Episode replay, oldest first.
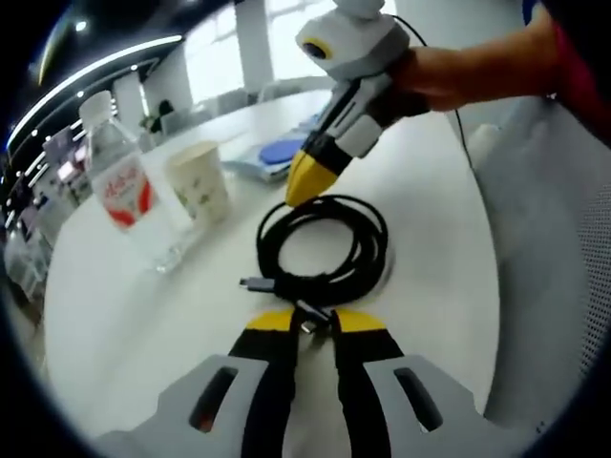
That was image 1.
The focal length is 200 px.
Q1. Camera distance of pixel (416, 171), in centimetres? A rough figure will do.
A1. Around 26 centimetres.

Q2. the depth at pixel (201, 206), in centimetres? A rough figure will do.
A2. Somewhere near 19 centimetres.

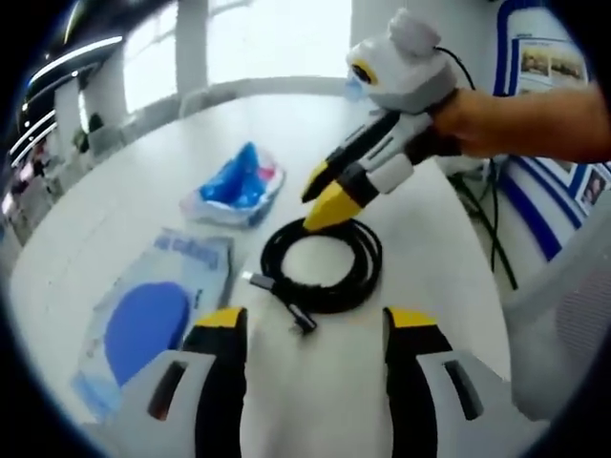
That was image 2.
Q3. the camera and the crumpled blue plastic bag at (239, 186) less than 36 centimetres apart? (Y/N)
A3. Y

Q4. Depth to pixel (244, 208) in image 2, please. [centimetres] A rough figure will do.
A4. Estimated at 21 centimetres.

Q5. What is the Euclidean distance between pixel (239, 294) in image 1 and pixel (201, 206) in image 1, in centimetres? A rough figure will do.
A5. My estimate is 11 centimetres.

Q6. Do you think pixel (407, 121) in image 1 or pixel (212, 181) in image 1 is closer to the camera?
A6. Going with pixel (212, 181) in image 1.

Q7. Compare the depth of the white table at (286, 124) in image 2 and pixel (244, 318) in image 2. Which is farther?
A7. The more distant is the white table at (286, 124) in image 2.

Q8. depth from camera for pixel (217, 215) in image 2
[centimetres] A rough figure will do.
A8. Pixel (217, 215) in image 2 sits about 19 centimetres away.

